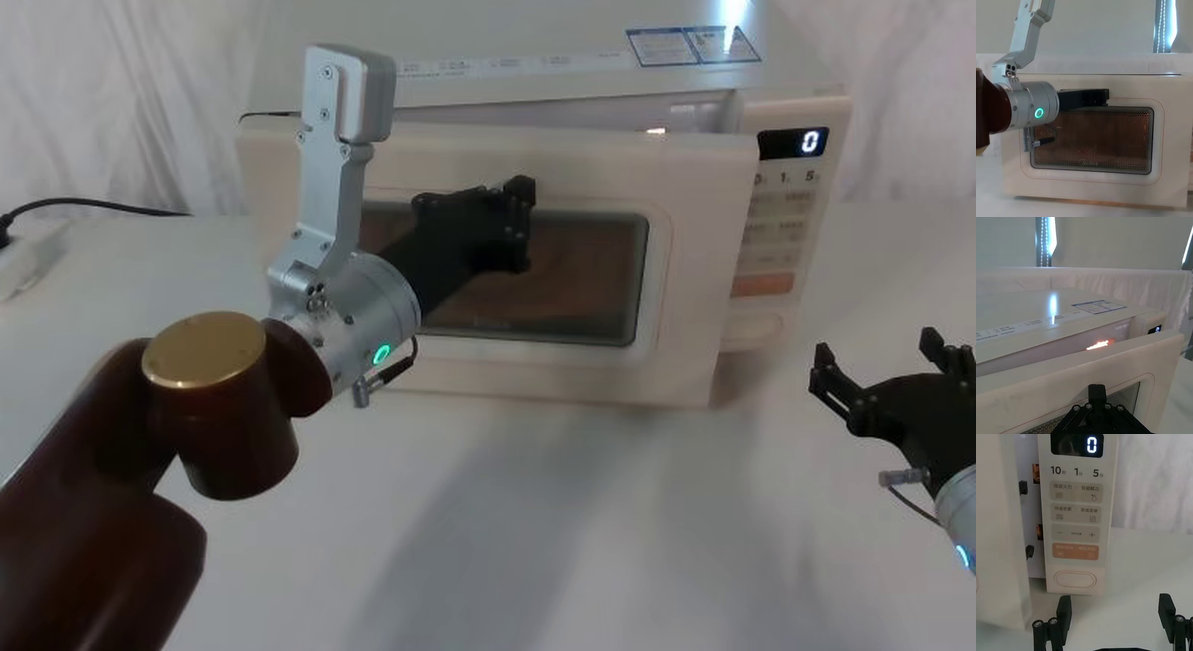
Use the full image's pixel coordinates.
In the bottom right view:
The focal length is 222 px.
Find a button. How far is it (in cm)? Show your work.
Pixel: (1074, 580)
Endpoints: (1054, 578), (1096, 580)
Apparent span = √((1096 - 1054)² + (580 - 578)²) = 42 px
Real span ≈ 6.5 cm
Depth = focal length · real span / apparent span = 222 · 6.5 / 42 = 34.4 cm
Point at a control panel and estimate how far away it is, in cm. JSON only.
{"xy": [1075, 499], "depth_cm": 27.7}
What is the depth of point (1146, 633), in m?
0.314
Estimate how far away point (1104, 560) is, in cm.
32.3
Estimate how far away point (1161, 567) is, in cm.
44.7
